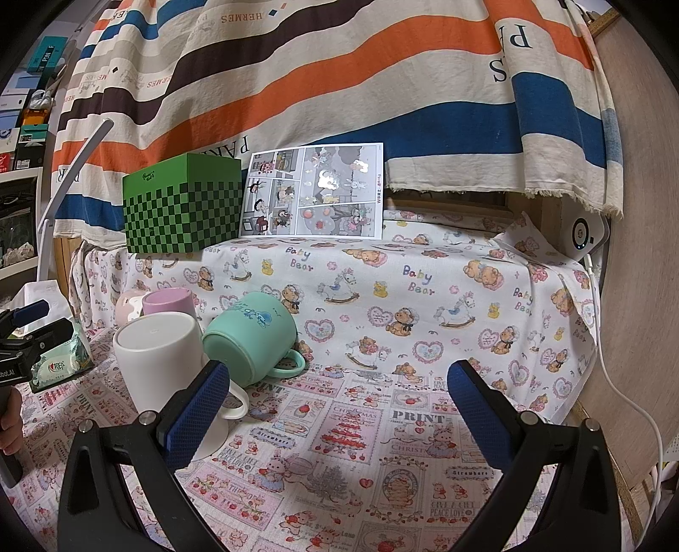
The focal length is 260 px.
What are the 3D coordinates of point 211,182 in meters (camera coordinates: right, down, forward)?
(-0.180, -0.145, 0.315)

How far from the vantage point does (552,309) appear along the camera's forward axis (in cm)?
22.7

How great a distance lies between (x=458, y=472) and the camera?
15.7cm

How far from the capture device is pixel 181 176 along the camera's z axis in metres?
0.266

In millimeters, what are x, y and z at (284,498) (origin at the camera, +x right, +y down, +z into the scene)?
(-40, 155, 140)

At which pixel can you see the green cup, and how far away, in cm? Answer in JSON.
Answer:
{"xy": [251, 336], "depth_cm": 24.7}

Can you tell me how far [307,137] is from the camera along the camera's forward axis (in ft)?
1.248

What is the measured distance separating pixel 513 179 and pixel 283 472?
14.48 inches

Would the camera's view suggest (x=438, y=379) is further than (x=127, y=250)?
No

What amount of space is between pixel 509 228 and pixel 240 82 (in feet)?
1.644

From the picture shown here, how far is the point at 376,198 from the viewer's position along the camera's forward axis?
0.363 metres

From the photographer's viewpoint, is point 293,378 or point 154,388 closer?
point 154,388

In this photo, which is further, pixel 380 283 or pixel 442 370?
pixel 442 370

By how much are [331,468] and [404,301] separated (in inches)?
7.08

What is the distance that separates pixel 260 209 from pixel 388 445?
0.368 m

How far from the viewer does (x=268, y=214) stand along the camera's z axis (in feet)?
1.270

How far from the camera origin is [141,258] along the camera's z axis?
0.346 metres

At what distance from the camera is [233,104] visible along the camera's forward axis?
348mm
